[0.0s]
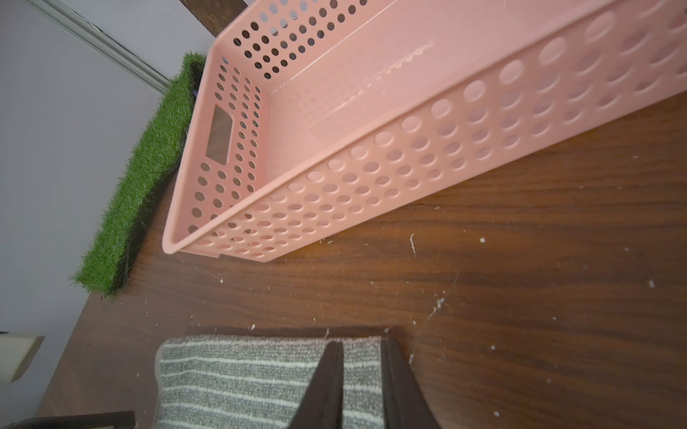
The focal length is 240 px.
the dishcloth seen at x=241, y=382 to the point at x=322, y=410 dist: 18.0 centimetres
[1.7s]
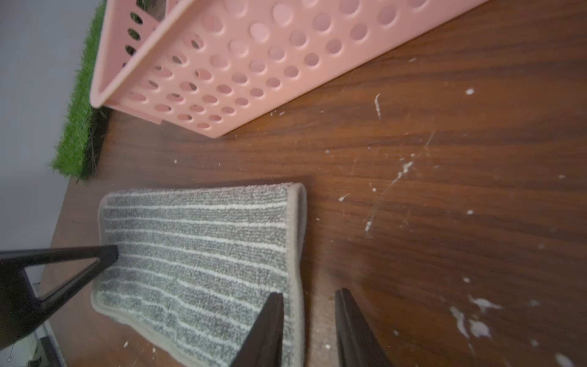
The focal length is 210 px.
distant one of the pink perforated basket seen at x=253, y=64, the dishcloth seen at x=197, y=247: the dishcloth
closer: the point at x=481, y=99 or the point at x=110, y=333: the point at x=481, y=99
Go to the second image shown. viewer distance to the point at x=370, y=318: 10.7 centimetres
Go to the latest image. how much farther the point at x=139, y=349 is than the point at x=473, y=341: 11.6 centimetres
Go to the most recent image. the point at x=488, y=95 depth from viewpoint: 9.7 centimetres
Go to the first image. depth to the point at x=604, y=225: 12.0 centimetres
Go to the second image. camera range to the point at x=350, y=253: 11.8 centimetres
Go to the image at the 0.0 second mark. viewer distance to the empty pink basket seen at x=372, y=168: 14.0 centimetres
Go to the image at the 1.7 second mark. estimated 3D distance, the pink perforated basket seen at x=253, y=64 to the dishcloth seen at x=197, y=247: 13.9 centimetres
